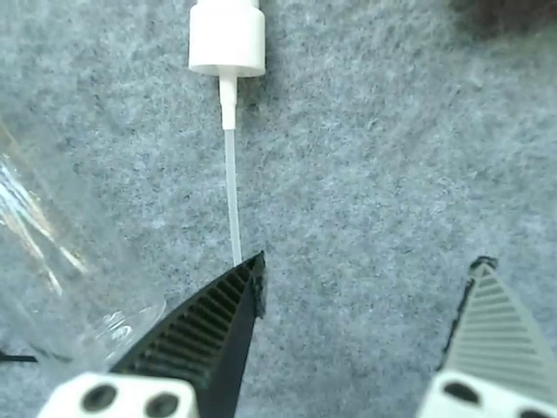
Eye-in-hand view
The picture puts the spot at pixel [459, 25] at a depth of 120 mm.
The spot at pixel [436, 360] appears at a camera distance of 148 mm.
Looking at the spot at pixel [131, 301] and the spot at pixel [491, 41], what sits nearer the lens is the spot at pixel [491, 41].
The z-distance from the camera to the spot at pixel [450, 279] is 140 mm.
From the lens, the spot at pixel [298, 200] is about 138 mm away.
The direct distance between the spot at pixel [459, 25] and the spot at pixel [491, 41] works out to 11 mm.
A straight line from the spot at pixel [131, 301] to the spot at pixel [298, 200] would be 78 mm long.
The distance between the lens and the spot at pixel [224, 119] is 125 mm.
